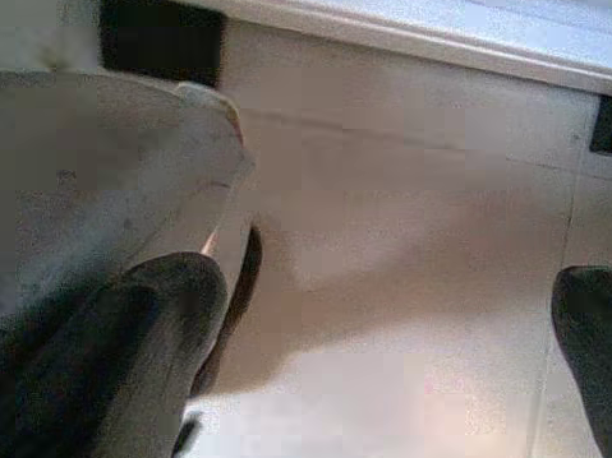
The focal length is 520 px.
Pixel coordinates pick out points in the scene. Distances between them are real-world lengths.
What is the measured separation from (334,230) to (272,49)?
0.192m

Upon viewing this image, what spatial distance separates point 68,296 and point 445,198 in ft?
1.625

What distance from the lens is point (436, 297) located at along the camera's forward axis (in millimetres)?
548

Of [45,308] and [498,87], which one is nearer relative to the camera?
[45,308]

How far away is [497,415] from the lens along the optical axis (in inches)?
21.34

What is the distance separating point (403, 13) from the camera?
0.457m

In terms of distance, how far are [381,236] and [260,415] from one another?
0.227m

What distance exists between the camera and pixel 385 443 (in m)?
0.542

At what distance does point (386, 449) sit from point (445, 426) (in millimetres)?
68

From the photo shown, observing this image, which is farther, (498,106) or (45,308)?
(498,106)

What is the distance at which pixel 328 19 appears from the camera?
46.7 cm

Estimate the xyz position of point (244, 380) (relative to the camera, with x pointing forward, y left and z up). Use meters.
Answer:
(0.541, 0.064, -0.159)

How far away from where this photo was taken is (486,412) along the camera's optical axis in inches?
21.34

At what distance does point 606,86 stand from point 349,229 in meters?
0.299

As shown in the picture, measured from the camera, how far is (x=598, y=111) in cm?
53.0

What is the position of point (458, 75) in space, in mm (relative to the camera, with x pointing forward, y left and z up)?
(528, -157, 158)

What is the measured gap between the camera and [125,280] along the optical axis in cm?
8.2

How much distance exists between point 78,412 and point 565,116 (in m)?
0.580

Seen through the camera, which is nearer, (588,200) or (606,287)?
(606,287)

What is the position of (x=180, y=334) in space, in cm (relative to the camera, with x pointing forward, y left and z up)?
(8.4, 2.0, -1.7)

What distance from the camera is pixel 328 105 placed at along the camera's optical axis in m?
0.533
